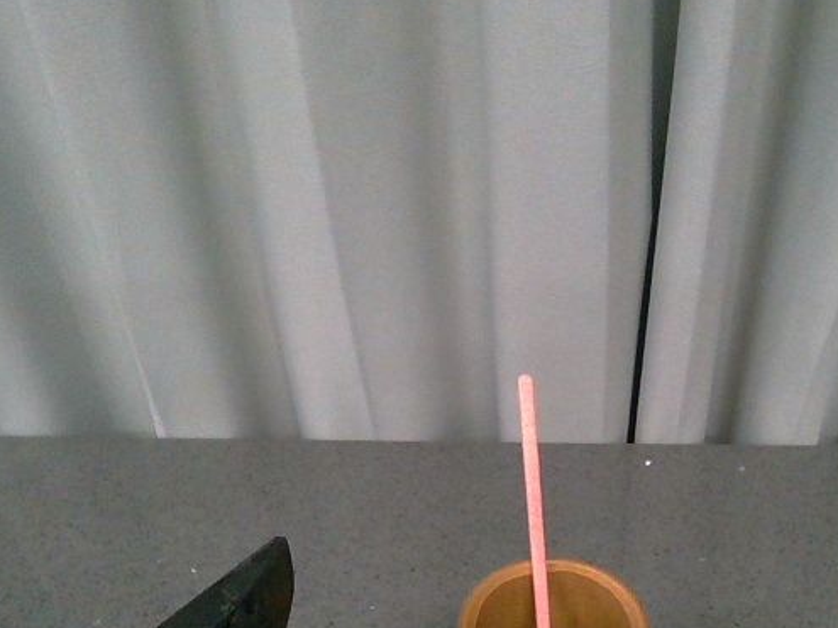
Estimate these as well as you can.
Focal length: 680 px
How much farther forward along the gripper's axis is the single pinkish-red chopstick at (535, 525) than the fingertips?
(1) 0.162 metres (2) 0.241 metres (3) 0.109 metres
(1)

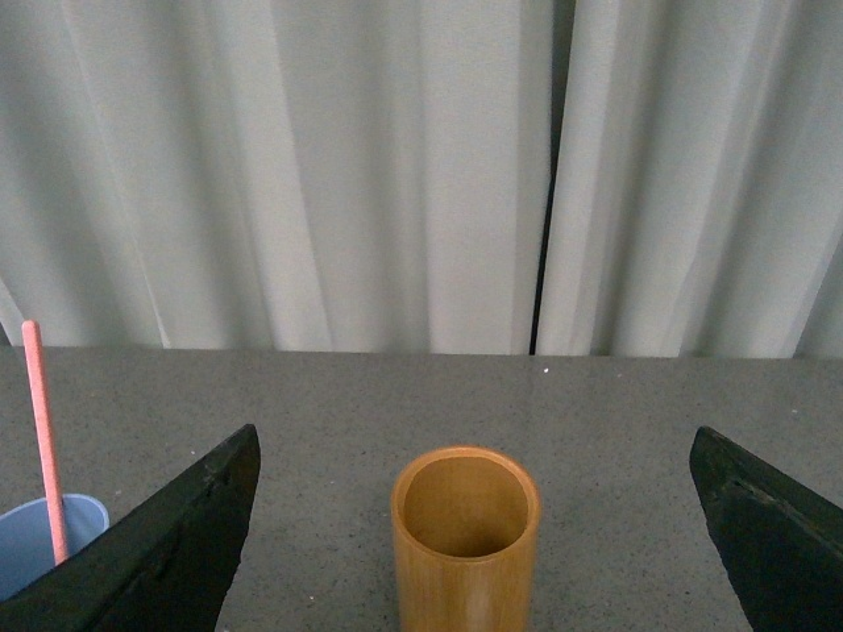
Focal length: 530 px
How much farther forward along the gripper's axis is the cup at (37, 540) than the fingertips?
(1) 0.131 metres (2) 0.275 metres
(1)

